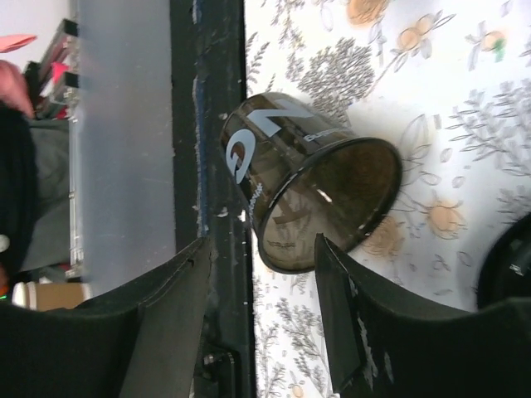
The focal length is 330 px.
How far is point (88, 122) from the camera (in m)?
0.61
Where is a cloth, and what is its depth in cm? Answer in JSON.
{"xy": [48, 249], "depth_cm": 79.7}
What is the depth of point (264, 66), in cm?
26.9
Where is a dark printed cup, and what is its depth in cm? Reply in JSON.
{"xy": [343, 182], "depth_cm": 20.6}
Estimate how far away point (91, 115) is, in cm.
60.1
